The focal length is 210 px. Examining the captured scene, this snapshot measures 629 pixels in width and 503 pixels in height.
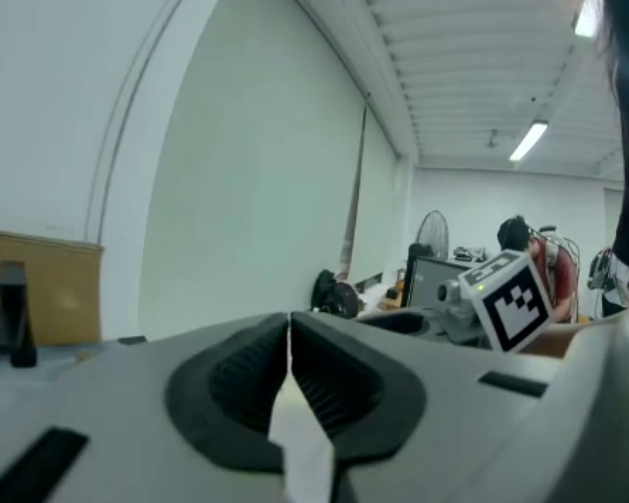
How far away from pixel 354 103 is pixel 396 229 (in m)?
2.258

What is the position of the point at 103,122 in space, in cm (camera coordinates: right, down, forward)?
(-42.3, -24.2, 25.2)

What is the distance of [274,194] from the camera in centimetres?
101.1

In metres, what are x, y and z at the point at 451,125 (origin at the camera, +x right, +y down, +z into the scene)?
(2.081, -1.738, 2.536)

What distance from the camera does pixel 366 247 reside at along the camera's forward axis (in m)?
2.511

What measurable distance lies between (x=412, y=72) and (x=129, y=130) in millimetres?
2605

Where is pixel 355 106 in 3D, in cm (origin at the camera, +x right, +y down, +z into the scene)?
(42.2, -133.2, 170.1)

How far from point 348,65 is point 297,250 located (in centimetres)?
168.5

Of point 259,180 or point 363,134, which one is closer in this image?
point 259,180

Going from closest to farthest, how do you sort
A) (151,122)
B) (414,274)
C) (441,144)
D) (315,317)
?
(315,317) < (151,122) < (414,274) < (441,144)

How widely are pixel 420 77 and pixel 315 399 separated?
279.2 centimetres

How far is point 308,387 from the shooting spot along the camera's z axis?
0.102 metres

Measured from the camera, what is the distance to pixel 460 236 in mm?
3600

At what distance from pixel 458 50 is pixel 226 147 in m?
2.268

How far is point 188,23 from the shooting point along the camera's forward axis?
0.286m

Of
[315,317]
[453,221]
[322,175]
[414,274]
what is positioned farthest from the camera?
[453,221]

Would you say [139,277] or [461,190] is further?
[461,190]

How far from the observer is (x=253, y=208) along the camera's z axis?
2.986ft

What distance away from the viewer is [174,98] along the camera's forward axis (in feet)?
1.127

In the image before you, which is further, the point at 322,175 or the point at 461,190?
the point at 461,190

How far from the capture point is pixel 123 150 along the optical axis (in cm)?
29.4

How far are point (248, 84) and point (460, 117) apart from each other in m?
3.031

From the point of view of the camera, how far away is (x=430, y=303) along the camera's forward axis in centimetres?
100.0
